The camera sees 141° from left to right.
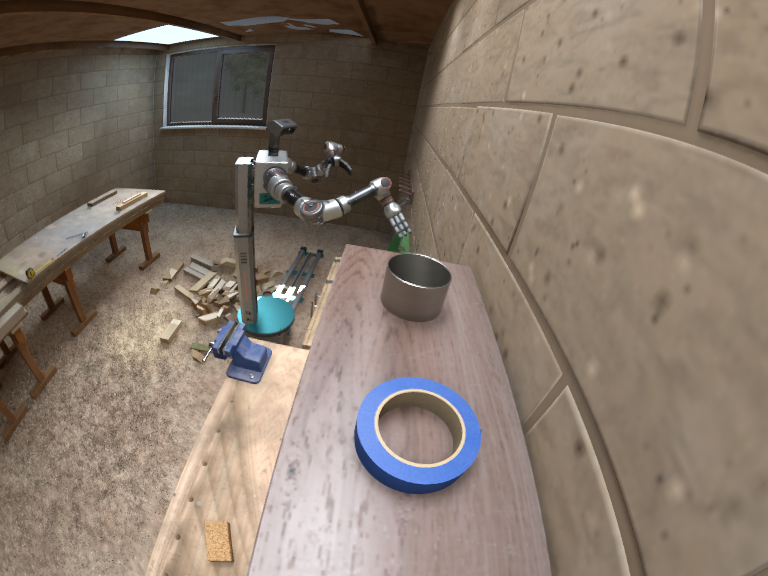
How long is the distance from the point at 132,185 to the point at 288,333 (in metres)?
3.73

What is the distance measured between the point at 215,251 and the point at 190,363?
1.71m

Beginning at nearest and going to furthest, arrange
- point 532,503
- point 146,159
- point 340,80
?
point 532,503, point 340,80, point 146,159

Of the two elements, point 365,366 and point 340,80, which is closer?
point 365,366

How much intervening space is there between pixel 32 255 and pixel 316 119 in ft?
11.52

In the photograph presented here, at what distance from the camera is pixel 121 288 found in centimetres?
237.2

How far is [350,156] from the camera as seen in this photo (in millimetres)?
3827

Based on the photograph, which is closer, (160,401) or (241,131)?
(160,401)

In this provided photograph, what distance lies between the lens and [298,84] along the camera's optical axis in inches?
129.88

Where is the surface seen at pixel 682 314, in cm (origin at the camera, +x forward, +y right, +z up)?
(13.0, 18.4, -1.6)

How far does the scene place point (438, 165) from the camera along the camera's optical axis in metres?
1.17

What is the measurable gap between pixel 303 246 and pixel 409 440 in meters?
3.61

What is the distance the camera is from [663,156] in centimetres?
14.8

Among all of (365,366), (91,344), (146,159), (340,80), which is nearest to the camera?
(365,366)

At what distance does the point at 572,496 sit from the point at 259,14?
11.822 ft

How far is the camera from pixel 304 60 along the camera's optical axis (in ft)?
10.24

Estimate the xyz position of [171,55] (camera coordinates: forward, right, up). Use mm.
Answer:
(2961, -3165, 3463)

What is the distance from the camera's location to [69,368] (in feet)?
4.89

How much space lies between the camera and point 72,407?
1.27m

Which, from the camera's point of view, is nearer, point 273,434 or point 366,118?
point 273,434

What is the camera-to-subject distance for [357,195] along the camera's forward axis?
1.28 m

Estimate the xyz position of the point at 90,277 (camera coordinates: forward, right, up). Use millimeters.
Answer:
(2368, -3238, 116)

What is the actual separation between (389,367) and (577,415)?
20.1 centimetres
